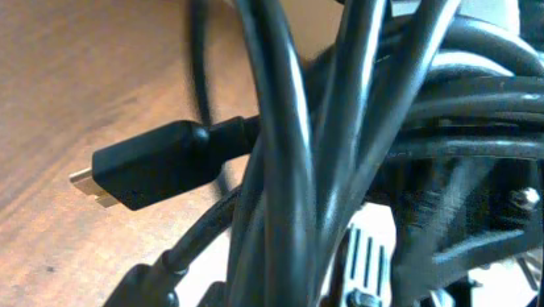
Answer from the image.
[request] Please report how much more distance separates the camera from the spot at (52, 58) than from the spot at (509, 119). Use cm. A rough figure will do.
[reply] 41
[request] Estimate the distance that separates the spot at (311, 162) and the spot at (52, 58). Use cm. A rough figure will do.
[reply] 52
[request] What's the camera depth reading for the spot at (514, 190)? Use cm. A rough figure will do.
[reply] 12
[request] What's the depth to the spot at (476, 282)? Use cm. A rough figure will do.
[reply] 33
